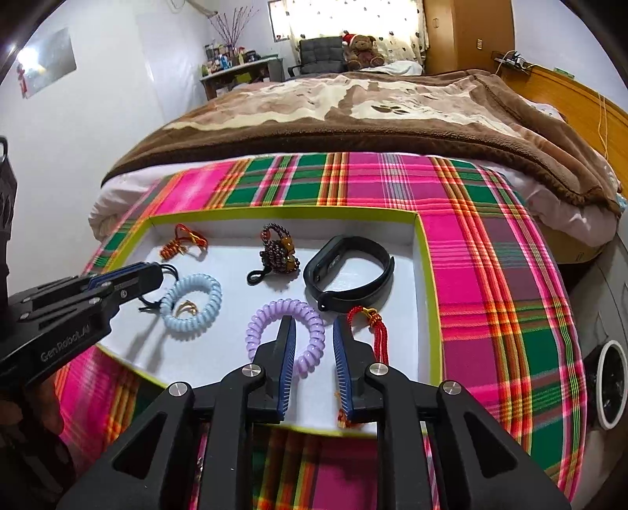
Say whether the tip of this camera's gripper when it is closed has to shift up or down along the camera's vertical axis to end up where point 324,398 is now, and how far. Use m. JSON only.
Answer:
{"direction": "down", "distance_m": 0.041}

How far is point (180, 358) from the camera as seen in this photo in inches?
5.80

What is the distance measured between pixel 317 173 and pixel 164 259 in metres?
0.20

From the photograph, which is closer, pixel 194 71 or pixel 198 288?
pixel 198 288

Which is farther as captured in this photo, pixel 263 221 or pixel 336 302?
pixel 263 221

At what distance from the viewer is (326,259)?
16.8cm

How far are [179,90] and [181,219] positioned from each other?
214.5 centimetres

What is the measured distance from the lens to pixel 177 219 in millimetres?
220

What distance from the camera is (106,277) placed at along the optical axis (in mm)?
125

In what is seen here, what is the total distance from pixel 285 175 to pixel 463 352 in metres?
0.27

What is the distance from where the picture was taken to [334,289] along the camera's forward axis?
171 millimetres

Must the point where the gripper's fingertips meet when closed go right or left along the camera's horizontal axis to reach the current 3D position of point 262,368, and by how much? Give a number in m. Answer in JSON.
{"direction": "left", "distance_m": 0.019}

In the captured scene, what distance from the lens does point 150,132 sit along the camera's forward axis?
128.3 cm

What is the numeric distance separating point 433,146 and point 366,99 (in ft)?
1.96

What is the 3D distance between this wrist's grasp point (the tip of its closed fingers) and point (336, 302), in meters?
0.03

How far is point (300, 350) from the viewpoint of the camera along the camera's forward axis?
14.5 cm

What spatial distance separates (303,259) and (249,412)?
13.9cm

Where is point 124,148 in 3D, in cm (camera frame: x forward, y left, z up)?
(109.3, 124.1, 76.1)

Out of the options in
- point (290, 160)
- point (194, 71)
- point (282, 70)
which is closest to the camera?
point (290, 160)

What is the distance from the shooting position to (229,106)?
0.83 m

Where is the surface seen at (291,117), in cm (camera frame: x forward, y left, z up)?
(62.9, 6.2, 43.9)

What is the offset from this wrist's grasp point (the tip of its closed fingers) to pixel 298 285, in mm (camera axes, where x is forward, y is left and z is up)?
(48, 11, 20)

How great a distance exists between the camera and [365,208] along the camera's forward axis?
0.580ft

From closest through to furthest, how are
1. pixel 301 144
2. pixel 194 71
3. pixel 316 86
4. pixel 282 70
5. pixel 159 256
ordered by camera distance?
pixel 159 256 < pixel 301 144 < pixel 316 86 < pixel 194 71 < pixel 282 70

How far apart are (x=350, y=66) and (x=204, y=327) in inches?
94.71

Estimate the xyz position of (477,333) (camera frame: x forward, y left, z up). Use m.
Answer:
(0.131, -0.112, -0.048)

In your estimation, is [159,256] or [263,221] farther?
[159,256]
